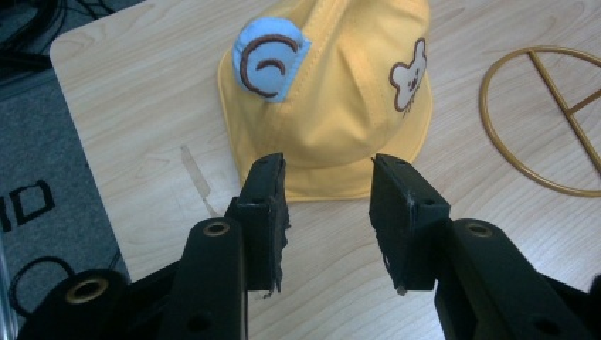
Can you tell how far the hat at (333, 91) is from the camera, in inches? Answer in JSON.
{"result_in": 7.8}
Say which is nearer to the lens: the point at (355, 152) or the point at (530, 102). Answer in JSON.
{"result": "point at (355, 152)"}
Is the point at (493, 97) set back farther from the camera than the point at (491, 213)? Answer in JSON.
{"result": true}
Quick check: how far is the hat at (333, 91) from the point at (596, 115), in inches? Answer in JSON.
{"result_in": 10.7}
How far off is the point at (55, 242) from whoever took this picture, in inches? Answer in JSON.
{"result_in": 33.7}
